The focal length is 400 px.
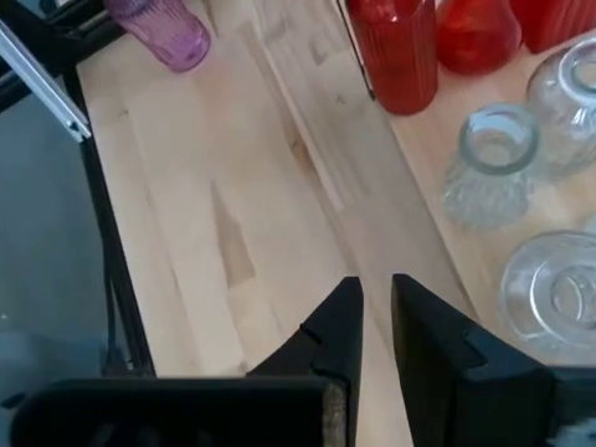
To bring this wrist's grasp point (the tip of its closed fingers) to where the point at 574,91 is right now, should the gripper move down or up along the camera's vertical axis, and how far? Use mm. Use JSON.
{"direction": "up", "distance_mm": 88}

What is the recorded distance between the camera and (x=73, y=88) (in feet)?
1.735

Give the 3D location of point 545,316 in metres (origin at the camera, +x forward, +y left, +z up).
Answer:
(0.180, -0.118, -0.044)

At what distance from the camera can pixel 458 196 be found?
0.934 ft

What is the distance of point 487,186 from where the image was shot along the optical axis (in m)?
0.258

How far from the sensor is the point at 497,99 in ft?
0.984

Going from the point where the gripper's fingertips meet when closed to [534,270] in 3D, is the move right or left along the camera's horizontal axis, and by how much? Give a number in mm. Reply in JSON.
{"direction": "right", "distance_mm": 97}

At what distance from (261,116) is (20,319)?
1656 mm

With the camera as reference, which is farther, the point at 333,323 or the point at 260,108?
the point at 260,108

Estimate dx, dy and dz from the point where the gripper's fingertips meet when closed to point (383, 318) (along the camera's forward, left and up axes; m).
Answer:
(0.234, -0.053, -0.063)

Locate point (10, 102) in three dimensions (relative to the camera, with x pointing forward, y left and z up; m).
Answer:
(0.553, 0.369, 0.156)

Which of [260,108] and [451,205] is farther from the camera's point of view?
[260,108]

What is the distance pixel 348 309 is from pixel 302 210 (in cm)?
30.8

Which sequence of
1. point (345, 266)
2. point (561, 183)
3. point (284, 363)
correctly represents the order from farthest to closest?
1. point (345, 266)
2. point (561, 183)
3. point (284, 363)

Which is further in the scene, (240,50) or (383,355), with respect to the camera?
(240,50)

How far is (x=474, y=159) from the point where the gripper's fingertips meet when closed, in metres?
0.118

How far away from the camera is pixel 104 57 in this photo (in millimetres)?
523

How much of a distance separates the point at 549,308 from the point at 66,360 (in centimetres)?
134.2

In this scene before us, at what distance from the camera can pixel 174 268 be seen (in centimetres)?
42.5

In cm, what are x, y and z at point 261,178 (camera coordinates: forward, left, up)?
(41.1, 3.5, 4.5)

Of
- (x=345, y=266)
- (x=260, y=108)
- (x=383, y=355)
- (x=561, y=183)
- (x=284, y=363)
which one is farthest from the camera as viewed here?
(x=260, y=108)

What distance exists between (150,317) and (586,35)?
1.530ft

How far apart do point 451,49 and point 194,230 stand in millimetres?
293

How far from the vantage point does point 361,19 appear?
0.773ft

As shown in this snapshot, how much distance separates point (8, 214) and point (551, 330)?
6.825 ft

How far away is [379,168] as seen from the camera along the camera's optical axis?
0.370m

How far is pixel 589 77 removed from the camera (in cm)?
19.7
